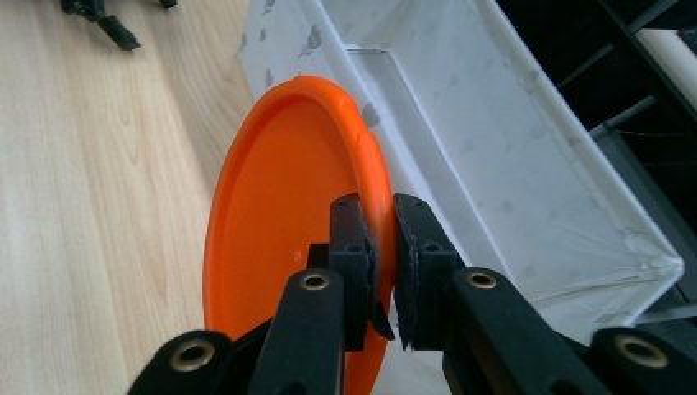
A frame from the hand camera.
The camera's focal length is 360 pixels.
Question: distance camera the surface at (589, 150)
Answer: 15.3 in.

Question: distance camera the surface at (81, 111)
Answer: 14.4 in.

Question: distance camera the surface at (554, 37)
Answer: 68.0 in.

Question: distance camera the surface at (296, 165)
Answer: 7.4 in.

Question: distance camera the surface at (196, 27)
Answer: 18.6 in.

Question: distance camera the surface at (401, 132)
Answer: 21.3 in.

